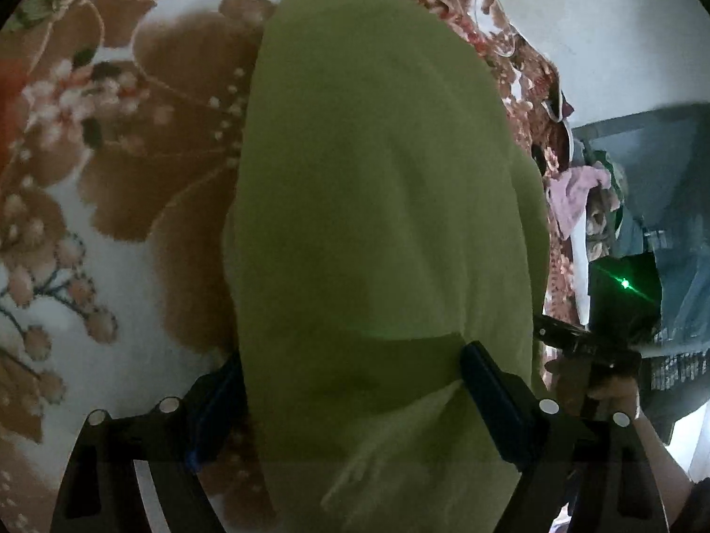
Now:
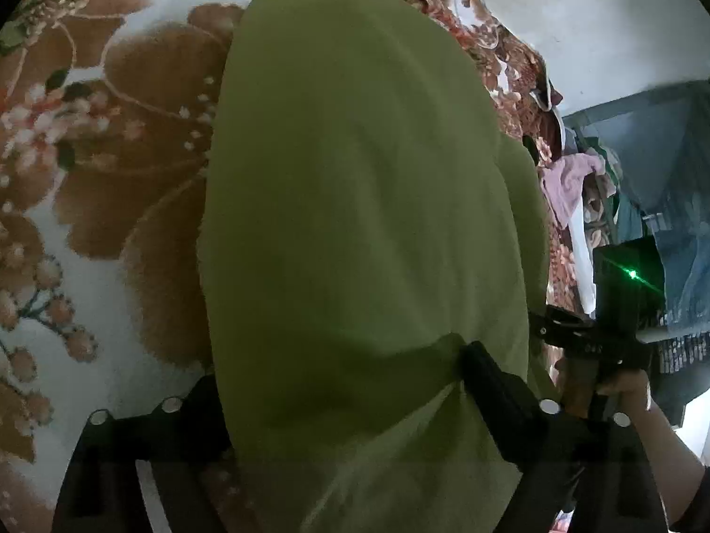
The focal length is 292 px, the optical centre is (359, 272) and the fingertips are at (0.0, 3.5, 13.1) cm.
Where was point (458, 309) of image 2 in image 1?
[471, 309]
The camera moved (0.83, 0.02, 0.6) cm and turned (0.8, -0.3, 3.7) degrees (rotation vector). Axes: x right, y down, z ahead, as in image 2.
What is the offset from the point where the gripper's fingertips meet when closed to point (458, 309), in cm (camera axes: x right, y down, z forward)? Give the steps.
In image 1: (471, 309)
Lens distortion: too large to triangulate
Estimated depth ≈ 12.5 cm
Right of the camera ≈ 4.4 cm
Down from the camera ≈ 1.6 cm
From the fingertips = (right, down, depth) − fingertips = (4.4, 1.6, 12.5) − (0.0, 3.5, 13.1) = (4.4, -1.9, -0.6) cm
Would the fingertips close on that exact spot? no
